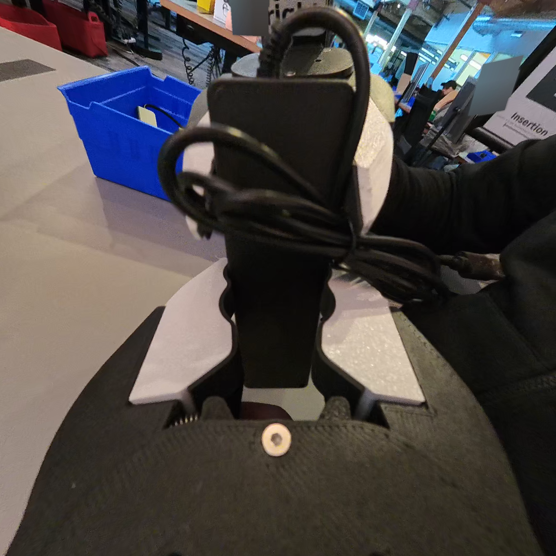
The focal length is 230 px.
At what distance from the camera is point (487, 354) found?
214 mm

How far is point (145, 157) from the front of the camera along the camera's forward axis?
0.972 feet

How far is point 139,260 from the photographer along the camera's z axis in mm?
271

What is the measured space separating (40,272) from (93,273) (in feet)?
0.132

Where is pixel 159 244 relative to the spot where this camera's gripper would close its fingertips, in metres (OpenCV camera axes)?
(-0.150, -0.032, 0.152)

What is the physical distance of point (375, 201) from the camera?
82 millimetres

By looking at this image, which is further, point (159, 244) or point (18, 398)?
point (159, 244)

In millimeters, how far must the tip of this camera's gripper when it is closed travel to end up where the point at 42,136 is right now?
449

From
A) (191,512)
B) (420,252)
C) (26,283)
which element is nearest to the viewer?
(191,512)

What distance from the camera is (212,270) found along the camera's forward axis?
11.2 cm

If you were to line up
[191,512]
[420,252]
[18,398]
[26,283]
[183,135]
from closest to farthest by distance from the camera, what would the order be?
[191,512] → [183,135] → [420,252] → [18,398] → [26,283]

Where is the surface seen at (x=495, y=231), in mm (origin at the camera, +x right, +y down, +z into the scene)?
(294, -63, 315)

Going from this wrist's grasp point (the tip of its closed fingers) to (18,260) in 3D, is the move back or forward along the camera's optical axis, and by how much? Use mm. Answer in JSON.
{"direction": "forward", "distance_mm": 81}

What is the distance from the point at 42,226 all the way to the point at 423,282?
0.360 m

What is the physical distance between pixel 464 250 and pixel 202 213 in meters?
0.406

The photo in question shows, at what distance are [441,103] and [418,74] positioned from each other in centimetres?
66.9

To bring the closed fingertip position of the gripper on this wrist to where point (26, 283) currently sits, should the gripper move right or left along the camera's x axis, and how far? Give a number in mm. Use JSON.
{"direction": "left", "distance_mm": 230}

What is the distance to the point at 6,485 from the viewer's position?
0.462ft

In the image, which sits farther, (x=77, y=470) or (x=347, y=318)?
(x=347, y=318)

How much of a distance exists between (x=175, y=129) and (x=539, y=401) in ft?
1.977

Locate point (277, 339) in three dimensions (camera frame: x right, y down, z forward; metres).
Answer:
(0.000, 0.033, 0.125)

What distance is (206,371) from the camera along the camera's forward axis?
0.066m

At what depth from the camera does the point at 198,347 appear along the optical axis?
7.4 cm

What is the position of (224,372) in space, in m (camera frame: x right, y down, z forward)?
(-0.016, 0.028, 0.069)

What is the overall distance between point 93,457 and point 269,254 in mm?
79

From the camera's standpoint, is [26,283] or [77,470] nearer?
[77,470]

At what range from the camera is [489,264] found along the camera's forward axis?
0.280 meters
